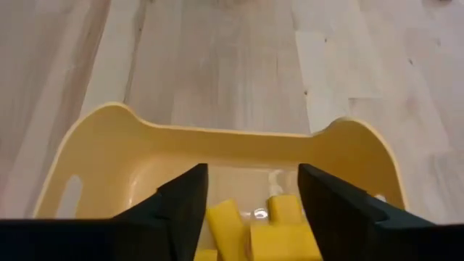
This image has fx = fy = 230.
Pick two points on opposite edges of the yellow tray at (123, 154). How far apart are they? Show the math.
Actual size ≈ 19.8 cm
Edges: (53, 161), (392, 156)
Apparent size = sqrt((392 - 53)^2 + (161 - 156)^2) = 339 px
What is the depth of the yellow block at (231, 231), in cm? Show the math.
Actual size ≈ 2.4 cm
Edges: (214, 238), (245, 226)
Apparent size = sqrt((245 - 214)^2 + (238 - 226)^2) = 33 px
Distance = focal length * actual size / apparent size = 230 * 2.4 / 33 = 16.7 cm
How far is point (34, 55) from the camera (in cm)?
26.0
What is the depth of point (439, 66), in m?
0.270
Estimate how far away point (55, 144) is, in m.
0.219
